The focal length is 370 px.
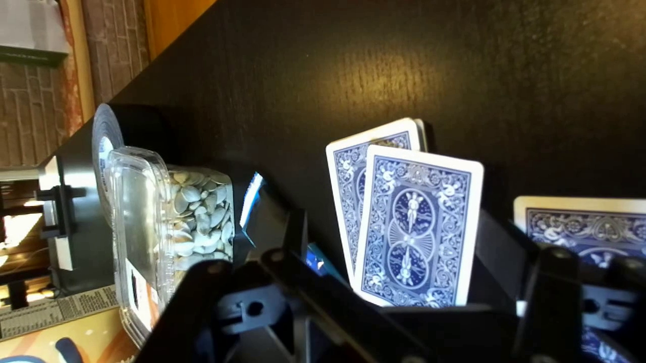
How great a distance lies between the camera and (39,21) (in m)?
2.146

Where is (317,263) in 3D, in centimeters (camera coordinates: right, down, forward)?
(-0.5, 5.2, 24.0)

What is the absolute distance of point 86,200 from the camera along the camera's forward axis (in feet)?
2.558

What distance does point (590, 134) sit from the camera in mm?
136

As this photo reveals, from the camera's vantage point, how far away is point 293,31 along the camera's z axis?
0.821 ft

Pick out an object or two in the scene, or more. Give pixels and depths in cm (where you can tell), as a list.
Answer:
- dark table [282,91]: 26.5 cm
- clear seed box [202,216]

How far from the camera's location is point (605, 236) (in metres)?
0.134

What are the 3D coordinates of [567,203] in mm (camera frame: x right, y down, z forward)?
(92, 8, 142)

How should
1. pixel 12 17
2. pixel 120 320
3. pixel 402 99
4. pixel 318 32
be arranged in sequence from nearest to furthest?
pixel 402 99, pixel 318 32, pixel 120 320, pixel 12 17

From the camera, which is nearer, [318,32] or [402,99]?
[402,99]

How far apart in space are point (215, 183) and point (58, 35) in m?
2.567

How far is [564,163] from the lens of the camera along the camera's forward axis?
14.2 cm

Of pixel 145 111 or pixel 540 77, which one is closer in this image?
pixel 540 77

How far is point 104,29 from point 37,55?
1.302ft

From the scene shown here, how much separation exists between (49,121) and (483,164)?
2.860 metres

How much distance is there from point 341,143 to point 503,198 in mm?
95

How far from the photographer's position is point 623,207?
12.9 centimetres

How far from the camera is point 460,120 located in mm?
171
